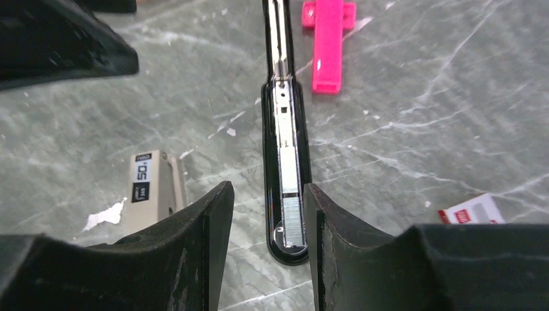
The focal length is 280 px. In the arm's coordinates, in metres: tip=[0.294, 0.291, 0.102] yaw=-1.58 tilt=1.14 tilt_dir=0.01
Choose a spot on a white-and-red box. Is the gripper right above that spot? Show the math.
White-and-red box: pixel (477, 210)
Spot straight below the gripper: (276, 203)
Error right in the picture: about 0.157 m
Error up in the picture: about -0.005 m
Picture right, in the arm's axes = (cos(yaw), sin(yaw)) = (cos(-1.58), sin(-1.58)) = (-0.009, -1.000)
Picture up, in the arm's axes = (-sin(yaw), cos(yaw)) = (1.000, -0.009)
Move = error right * picture right + error up * picture up = 0.157 * (-0.009, -1.000) + (-0.005) * (1.000, -0.009) = (-0.006, -0.157) m
New position = tip + move = (0.294, 0.291) + (-0.006, -0.157) = (0.288, 0.134) m
Length of the move = sqrt((-0.006)^2 + (-0.157)^2) = 0.157 m
Lined up (within 0.02 m)? 0.157 >= 0.02, so no
